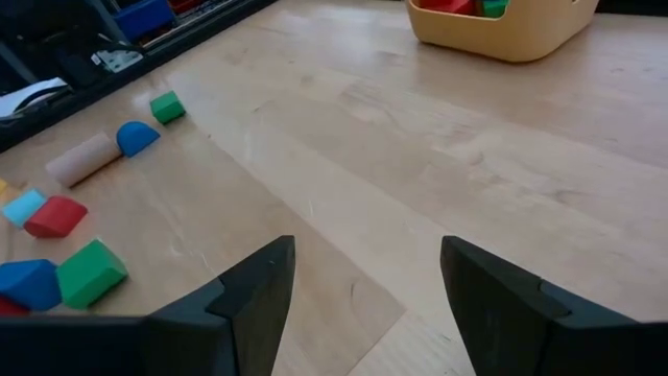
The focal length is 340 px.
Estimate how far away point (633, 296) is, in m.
0.134
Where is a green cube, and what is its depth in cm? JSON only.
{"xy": [91, 272], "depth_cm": 20.7}
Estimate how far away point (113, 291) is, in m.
0.219
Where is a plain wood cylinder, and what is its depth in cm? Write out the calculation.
Location: (89, 156)
Endpoints: (75, 147), (91, 174)
Span in pixels = √((91 − 75)² + (174 − 147)²) = 31 px
True span ≈ 2.9 cm
Distance = focal length × true span / span in pixels = 340 × 2.9 / 31 = 31.8 cm
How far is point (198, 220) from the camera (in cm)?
24.4
